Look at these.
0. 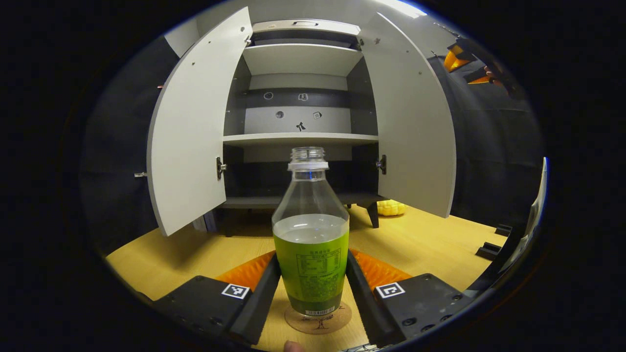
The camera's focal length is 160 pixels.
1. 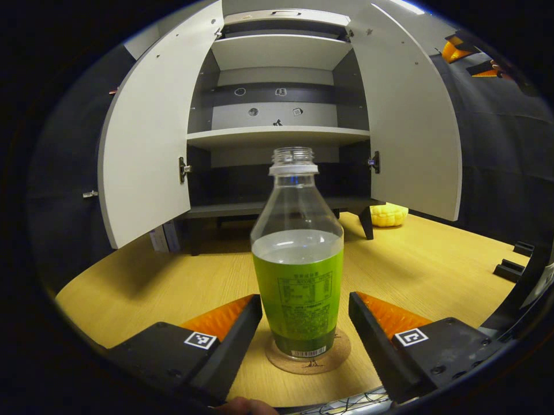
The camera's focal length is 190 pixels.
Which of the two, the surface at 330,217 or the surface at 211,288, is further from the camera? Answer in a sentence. Comparing how far the surface at 330,217 and the surface at 211,288 are from the camera, the farther is the surface at 211,288.
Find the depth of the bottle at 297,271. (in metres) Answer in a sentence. Looking through the camera, the bottle at 297,271 is about 0.098 meters away.
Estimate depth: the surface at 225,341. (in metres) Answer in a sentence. Along the camera's viewing axis, the surface at 225,341 is 0.072 meters out.
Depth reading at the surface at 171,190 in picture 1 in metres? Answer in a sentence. As far as I can tell, the surface at 171,190 in picture 1 is 0.318 meters from the camera.
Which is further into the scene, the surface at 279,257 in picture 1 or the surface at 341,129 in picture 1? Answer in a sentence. From the camera's viewpoint, the farther of the surface at 279,257 in picture 1 and the surface at 341,129 in picture 1 is the surface at 341,129 in picture 1.
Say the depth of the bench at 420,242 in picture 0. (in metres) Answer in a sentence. The bench at 420,242 in picture 0 lies at roughly 0.326 meters from the camera.
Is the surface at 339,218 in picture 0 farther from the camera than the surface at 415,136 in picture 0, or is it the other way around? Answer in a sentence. Of the surface at 339,218 in picture 0 and the surface at 415,136 in picture 0, the one with the larger depth is the surface at 415,136 in picture 0.
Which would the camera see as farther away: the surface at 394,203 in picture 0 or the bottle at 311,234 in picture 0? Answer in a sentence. Depth comparison of the surface at 394,203 in picture 0 and the bottle at 311,234 in picture 0: the farther is the surface at 394,203 in picture 0.
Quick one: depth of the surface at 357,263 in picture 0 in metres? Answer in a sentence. From where the picture was taken, the surface at 357,263 in picture 0 is about 0.106 meters away.
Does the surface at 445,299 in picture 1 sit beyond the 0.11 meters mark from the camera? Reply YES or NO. YES
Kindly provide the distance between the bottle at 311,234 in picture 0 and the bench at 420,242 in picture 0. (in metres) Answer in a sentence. Taking depth into account, the bottle at 311,234 in picture 0 and the bench at 420,242 in picture 0 are 0.413 meters apart.
